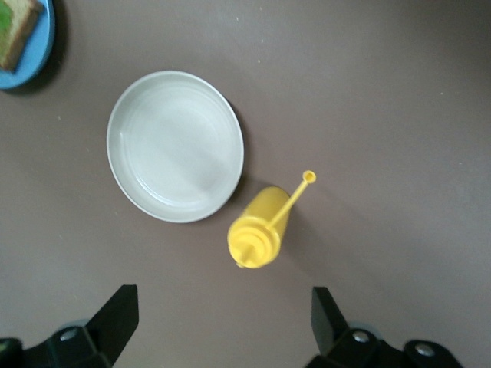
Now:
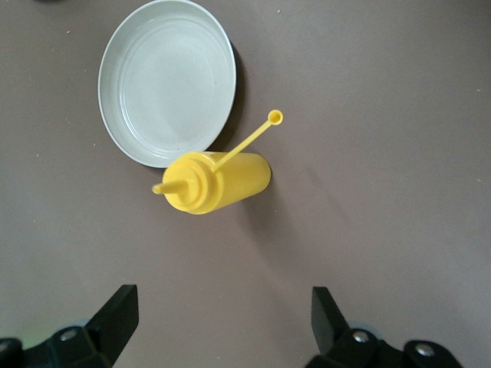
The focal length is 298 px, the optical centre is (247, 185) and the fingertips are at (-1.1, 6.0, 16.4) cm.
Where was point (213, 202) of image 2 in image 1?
[275, 253]
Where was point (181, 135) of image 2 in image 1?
[199, 186]
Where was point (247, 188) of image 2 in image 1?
[284, 224]
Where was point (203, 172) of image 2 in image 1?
[263, 234]
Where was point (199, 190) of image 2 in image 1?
[264, 249]
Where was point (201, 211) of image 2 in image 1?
[266, 262]
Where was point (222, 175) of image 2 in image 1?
[275, 230]
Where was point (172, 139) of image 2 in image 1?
[192, 192]
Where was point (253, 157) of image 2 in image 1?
[273, 192]
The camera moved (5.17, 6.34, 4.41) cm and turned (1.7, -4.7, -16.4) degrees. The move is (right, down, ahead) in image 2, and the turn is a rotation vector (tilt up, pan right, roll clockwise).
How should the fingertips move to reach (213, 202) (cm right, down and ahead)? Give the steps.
In image 1: (275, 253)
Lens distortion: small
Corrected for the turn = (275, 253) rotated by (-1.7, 4.7, 16.4) degrees = (278, 272)
Shift in y = 272 − 202 = 70 px
Pixels from centre = 272 − 185 = 87 px
Depth = (focal length × move down − pixels from centre × move ahead) ÷ shift = (298 × 6.34 − 87 × 4.41) ÷ 70 = (1889.32 − 383.67) ÷ 70 = 1505.65 ÷ 70 = 21.5 cm
Right of the camera = (x − centre x) × depth ÷ focal length = (213 − 247) × 21.5 ÷ 298 = -2.5 cm
Down from the camera = (y − centre y) × depth ÷ focal length = (202 − 185) × 21.5 ÷ 298 = 1.2 cm
Offset = (right, down, depth) − fingertips = (-2.5, 1.2, 21.5) − (-1.1, 6.0, 16.4) = (-1.4, -4.8, 5.1) cm
Is that point where the fingertips would close? no
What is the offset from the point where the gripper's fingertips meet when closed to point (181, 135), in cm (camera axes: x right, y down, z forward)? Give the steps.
In image 1: (199, 186)
Lens distortion: small
Corrected for the turn = (199, 186) rotated by (-1.7, 4.7, 16.4) degrees = (224, 185)
Shift in y = 185 − 135 = 50 px
Pixels from centre = 185 − 185 = 0 px
Depth = (focal length × move down − pixels from centre × move ahead) ÷ shift = (298 × 6.34 − 0 × 4.41) ÷ 50 = (1889.32 − 0) ÷ 50 = 1889.32 ÷ 50 = 37.8 cm
Right of the camera = (x − centre x) × depth ÷ focal length = (181 − 247) × 37.8 ÷ 298 = -8.4 cm
Down from the camera = (y − centre y) × depth ÷ focal length = (135 − 185) × 37.8 ÷ 298 = -6.3 cm
Offset = (right, down, depth) − fingertips = (-8.4, -6.3, 37.8) − (-1.1, 6.0, 16.4) = (-7.3, -12.3, 21.4) cm
Is that point where the fingertips would close? no
